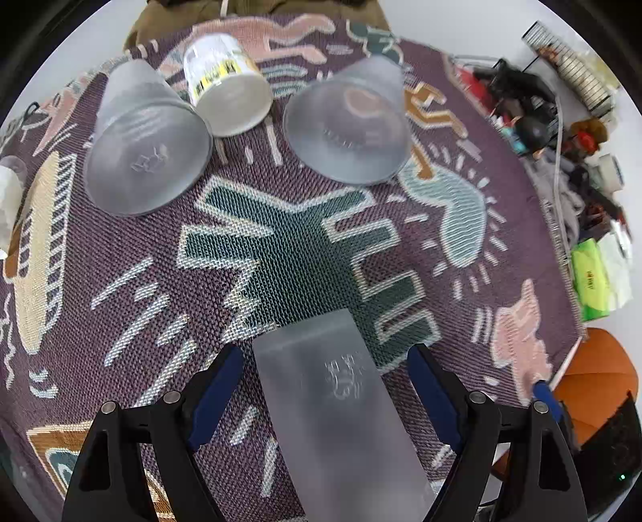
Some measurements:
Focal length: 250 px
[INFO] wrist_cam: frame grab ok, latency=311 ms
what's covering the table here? A purple woven cloth with abstract patterns
Check: pixel (290, 276) nearer than 8 cm to camera? Return JSON. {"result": false}
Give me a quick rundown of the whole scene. Black gripper fingers with blue pads are around a frosted plastic cup above a table with a purple patterned cloth. More cups lie on the cloth, some frosted and some white. There's a pile of mixed clutter off to the right and part of an orange seat below it.
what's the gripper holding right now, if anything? A frosted translucent plastic cup
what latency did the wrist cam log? The wrist cam logged a latency of 311 ms.
